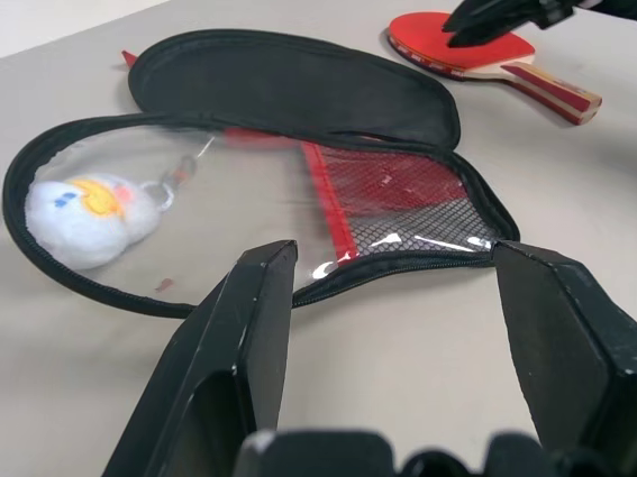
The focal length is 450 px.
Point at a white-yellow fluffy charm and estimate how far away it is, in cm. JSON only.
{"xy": [78, 205], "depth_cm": 20.5}
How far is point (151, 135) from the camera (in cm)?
30.6
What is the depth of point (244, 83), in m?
0.378
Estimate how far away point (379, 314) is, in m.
0.232
